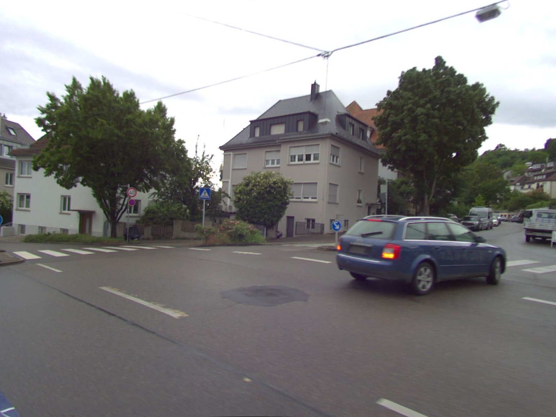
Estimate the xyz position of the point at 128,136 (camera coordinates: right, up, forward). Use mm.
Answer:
(-9450, 4438, 21225)

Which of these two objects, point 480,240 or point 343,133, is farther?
point 343,133

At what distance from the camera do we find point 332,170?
28.1 meters

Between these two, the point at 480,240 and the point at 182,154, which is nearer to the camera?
the point at 480,240

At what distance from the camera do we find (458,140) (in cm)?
2789

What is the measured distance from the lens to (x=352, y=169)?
102 feet

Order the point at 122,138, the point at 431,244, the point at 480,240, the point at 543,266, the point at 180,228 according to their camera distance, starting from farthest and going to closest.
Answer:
1. the point at 180,228
2. the point at 122,138
3. the point at 543,266
4. the point at 480,240
5. the point at 431,244

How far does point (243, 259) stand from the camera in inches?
436

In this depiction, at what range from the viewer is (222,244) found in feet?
58.6

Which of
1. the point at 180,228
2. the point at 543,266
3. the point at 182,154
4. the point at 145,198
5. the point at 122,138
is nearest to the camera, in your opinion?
the point at 543,266

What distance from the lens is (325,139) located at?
27.7 metres

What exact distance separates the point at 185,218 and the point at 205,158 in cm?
505

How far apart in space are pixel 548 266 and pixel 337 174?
58.2 feet

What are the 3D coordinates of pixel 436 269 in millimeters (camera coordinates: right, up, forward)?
(2992, -1114, 6800)

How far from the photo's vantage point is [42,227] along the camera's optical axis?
29.7 metres

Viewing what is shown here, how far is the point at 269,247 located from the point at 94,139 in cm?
1192

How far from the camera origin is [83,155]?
2019 cm

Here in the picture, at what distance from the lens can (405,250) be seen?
6292mm

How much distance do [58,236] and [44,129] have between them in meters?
7.68

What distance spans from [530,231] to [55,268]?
88.5ft

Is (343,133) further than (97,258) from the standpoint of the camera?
Yes

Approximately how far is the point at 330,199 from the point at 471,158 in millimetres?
11770

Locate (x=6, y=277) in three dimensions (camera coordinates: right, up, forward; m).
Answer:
(-6.67, -1.65, 8.09)
